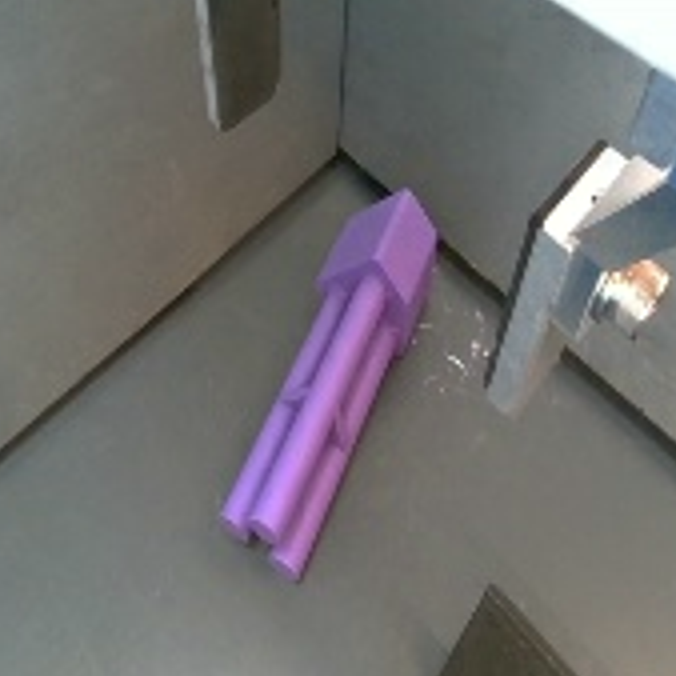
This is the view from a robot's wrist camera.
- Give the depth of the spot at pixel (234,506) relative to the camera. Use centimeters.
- 28.2 centimeters
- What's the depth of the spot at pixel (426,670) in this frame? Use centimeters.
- 27.2 centimeters
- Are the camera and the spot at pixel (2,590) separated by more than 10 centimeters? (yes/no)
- yes
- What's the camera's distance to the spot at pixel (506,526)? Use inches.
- 11.9 inches
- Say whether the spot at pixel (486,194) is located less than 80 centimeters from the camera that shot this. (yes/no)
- yes
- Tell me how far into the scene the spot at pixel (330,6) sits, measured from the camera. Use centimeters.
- 39.9 centimeters
